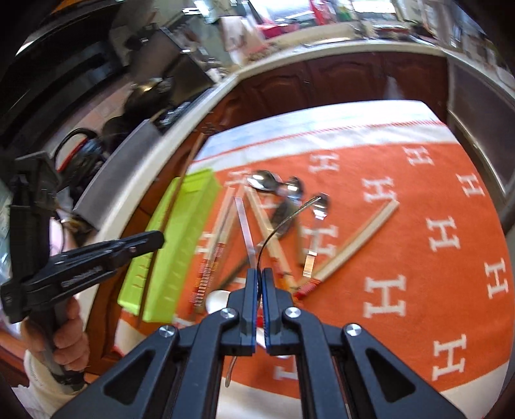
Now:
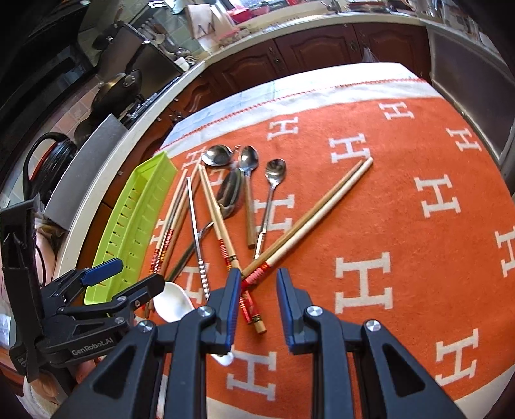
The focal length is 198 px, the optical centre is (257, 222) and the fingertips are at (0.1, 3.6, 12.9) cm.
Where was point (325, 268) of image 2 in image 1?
[359, 285]
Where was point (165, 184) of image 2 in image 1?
[210, 199]
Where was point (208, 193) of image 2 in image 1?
[258, 214]
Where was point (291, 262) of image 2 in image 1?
[335, 280]
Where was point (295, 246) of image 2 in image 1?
[339, 268]
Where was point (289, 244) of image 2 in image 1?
[334, 266]
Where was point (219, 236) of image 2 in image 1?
[272, 254]
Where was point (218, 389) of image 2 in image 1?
[266, 380]
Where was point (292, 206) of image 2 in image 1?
[334, 235]
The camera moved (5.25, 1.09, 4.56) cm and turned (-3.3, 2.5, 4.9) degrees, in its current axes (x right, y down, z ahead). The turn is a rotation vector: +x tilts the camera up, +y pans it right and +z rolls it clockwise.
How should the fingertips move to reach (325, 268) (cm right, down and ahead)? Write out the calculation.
Same point in image 1: (359, 285)
Lens distortion: too large to triangulate
Depth ≈ 15.0 cm
Right of the camera ≈ 5.5 cm
Down from the camera ≈ 3.7 cm
From the fingertips = (right, down, depth) − fingertips = (5.5, 3.7, 15.0) − (0.1, 3.6, 12.9) = (5.4, 0.1, 2.1) cm
Is that point where the fingertips would close? no
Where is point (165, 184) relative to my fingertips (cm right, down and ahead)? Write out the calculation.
Same point in image 1: (210, 199)
Lens distortion: too large to triangulate
Depth ≈ 31.5 cm
Right of the camera ≈ -16.1 cm
Down from the camera ≈ -6.7 cm
From the fingertips = (right, down, depth) − fingertips = (-16.1, -6.7, 31.5) − (0.1, 3.6, 12.9) = (-16.2, -10.3, 18.6) cm
Is that point where the fingertips would close? no
